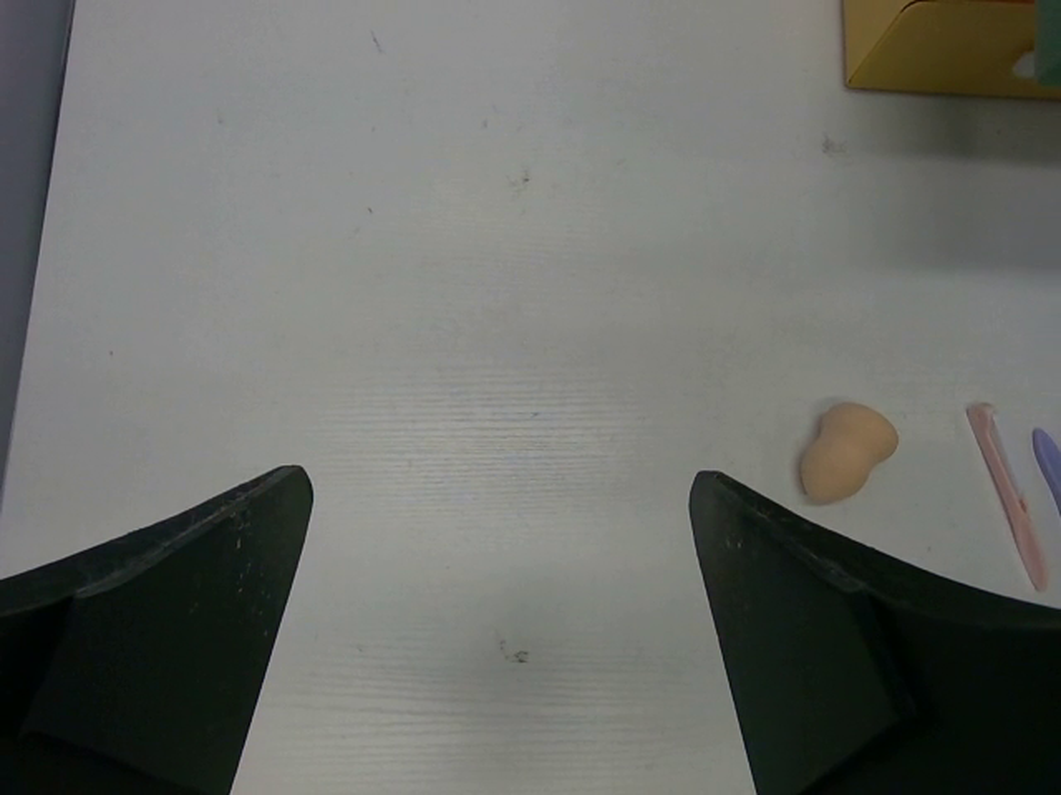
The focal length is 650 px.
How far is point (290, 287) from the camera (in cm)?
37.3
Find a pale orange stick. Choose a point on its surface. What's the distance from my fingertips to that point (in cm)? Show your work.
Where the fingertips would meet: at (499, 482), depth ≈ 14.9 cm
Pale orange stick: at (1018, 520), depth ≈ 35.6 cm
Forward = object depth - fingertip depth = 35.6 - 14.9 = 20.7 cm
Right of the fingertips ≈ 28.1 cm
Down from the fingertips ≈ 4.5 cm
Distance = √(forward² + right² + down²) = √(20.7² + 28.1² + 4.5²) = 35.2 cm
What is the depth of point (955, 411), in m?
0.366
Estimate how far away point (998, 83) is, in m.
0.387
